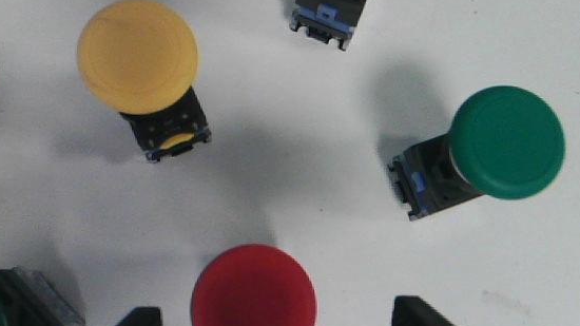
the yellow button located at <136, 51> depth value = 17 centimeters
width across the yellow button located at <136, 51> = 4 centimeters
